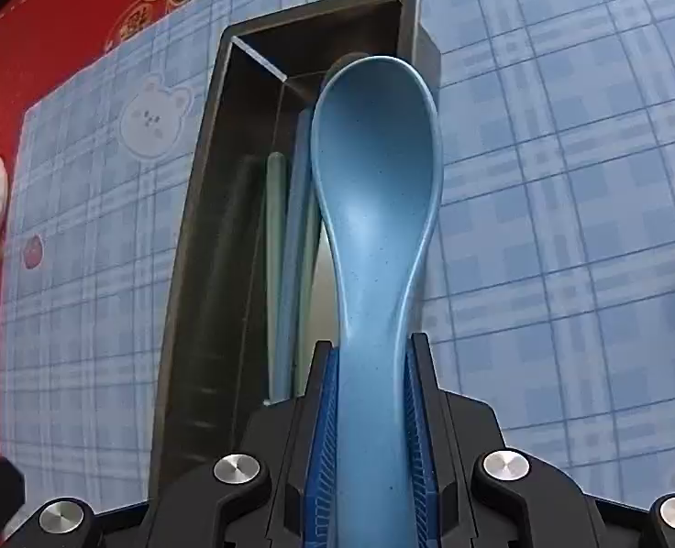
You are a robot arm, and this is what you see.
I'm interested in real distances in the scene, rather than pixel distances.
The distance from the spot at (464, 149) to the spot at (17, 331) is 32 centimeters.
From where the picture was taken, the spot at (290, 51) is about 24 centimeters away.
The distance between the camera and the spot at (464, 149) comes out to 21 centimeters.
